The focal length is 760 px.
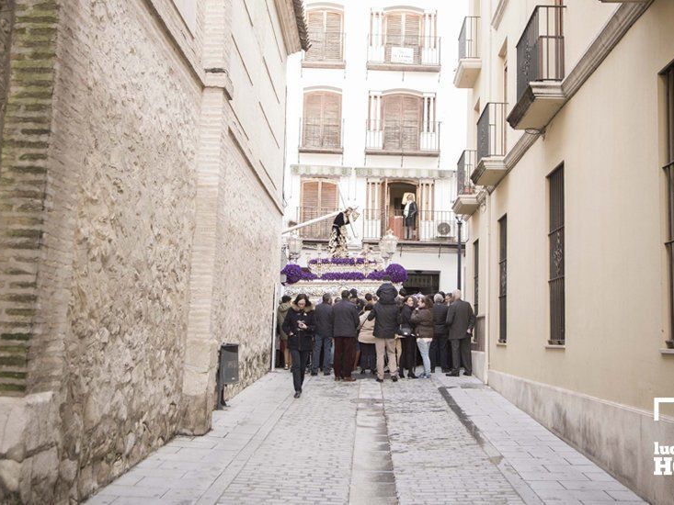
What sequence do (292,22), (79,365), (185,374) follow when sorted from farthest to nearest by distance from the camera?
(292,22) > (185,374) > (79,365)

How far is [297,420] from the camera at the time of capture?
10.2 metres

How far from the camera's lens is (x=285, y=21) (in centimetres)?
1780

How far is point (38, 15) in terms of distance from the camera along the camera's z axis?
4.88 m

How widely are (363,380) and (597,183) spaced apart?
334 inches

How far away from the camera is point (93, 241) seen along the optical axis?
581 cm

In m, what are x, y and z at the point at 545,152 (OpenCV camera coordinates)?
(2.87, -1.37, 10.47)

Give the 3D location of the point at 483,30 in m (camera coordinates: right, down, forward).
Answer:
(3.22, -4.90, 16.80)

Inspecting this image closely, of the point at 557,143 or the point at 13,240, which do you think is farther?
the point at 557,143

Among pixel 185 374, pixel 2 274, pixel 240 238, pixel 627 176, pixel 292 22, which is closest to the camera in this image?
pixel 2 274

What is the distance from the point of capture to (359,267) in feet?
67.5

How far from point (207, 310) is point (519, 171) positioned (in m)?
5.94

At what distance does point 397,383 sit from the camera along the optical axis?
49.2 ft

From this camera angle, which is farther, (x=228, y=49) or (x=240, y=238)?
(x=240, y=238)

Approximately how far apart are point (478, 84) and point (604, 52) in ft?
32.7

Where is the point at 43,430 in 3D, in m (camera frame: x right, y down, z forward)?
(-1.85, 1.12, 4.83)

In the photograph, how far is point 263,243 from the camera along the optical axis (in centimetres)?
1605

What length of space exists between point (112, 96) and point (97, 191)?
0.80 meters

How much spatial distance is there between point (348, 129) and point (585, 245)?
879 inches

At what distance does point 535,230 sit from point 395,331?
16.1ft

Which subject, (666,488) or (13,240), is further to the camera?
(666,488)

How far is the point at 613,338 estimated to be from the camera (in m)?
7.27

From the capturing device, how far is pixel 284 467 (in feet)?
23.7
